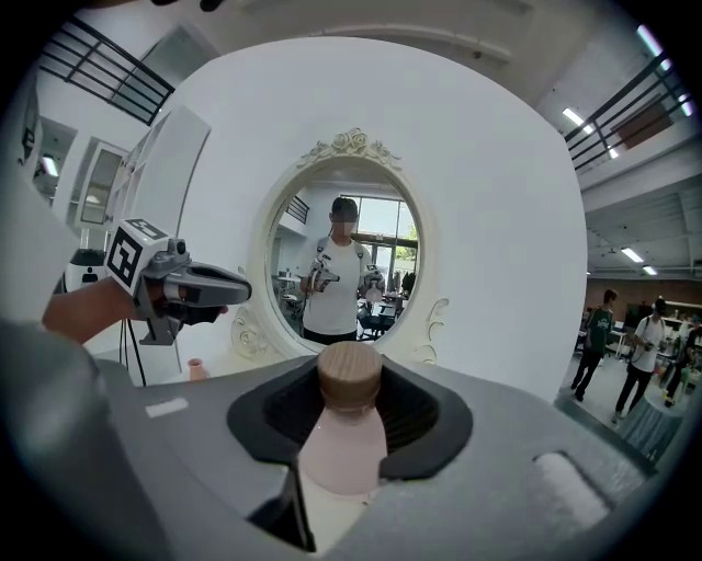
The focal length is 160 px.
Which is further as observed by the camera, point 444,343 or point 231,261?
point 231,261

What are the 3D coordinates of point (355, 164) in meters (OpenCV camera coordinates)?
(0.014, -0.330, 0.427)

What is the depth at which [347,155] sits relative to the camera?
403 millimetres

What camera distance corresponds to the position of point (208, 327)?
51.1 centimetres

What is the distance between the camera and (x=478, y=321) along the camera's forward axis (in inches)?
14.84

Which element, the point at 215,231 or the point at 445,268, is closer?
the point at 445,268

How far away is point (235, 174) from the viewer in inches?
18.98

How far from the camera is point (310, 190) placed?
1.512 feet

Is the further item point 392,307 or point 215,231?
point 215,231

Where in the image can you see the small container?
(342, 438)

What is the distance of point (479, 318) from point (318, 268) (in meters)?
0.472

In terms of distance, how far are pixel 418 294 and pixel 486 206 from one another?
317 millimetres

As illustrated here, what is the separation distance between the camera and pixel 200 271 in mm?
191

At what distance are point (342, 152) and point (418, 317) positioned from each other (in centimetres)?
49.0

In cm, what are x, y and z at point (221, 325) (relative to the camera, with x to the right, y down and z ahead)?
(-47.1, 17.3, 49.9)

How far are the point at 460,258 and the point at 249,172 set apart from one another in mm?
709

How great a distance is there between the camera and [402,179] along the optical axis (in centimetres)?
38.4

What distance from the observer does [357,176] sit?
439mm

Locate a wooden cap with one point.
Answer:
(349, 373)
